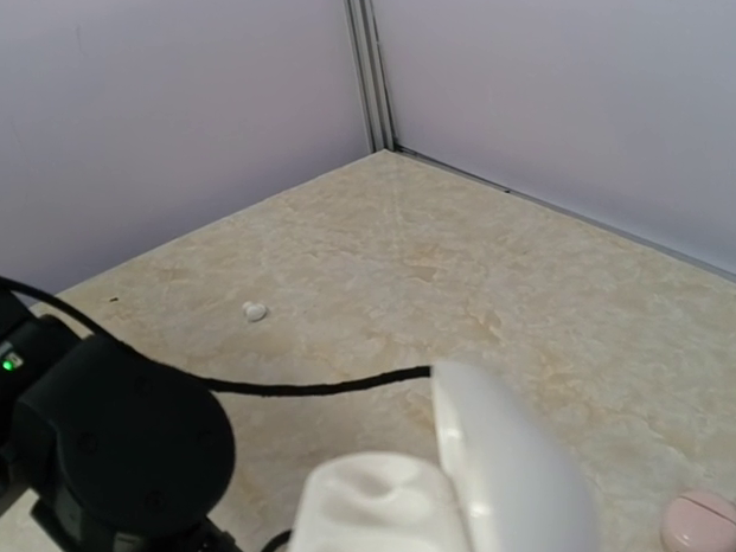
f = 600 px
The camera sees pixel (155,403) at a depth of 18.7 cm.
From the look of it, pixel (106,289) is 73.2 cm from the camera.
Between pixel (484,33) and pixel (114,534), the lens is nearest to pixel (114,534).
Looking through the camera, pixel (663,306) is about 52.7 cm away.
As for pixel (698,528) and pixel (443,291), the farther away is pixel (443,291).
The distance separating pixel (698,528) and pixel (155,403) is roughly 32.3 cm.
